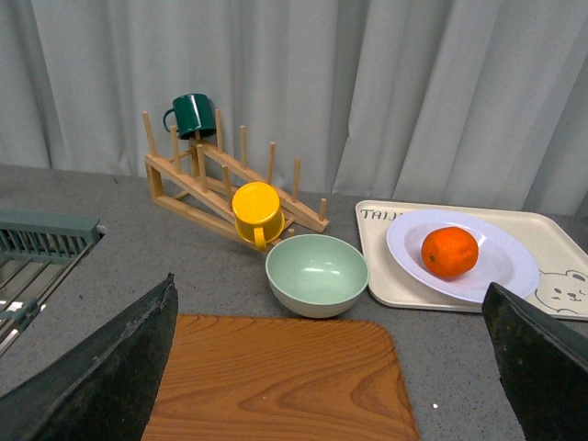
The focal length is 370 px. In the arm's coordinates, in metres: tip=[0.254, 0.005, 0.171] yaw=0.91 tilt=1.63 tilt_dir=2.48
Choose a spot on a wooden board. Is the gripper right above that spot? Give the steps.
Wooden board: at (245, 377)
Spot straight below the gripper: below the image
Offset right in the image: about -0.053 m
Offset up in the image: about 0.196 m
Image right, in the arm's axes = (cos(yaw), sin(yaw)) = (cos(0.91), sin(0.91)) = (0.614, 0.790)
Image up, in the arm's axes = (-sin(yaw), cos(yaw)) = (-0.790, 0.614)
Move = offset right * image right + offset up * image up = -0.053 * (0.614, 0.790) + 0.196 * (-0.790, 0.614) = (-0.187, 0.078) m
Goal = tip + move = (0.254, 0.005) + (-0.187, 0.078) = (0.067, 0.083) m
Distance to move = sqrt((-0.187)^2 + 0.078^2) = 0.203 m
Lined up (within 0.02 m)? 0.203 >= 0.02, so no
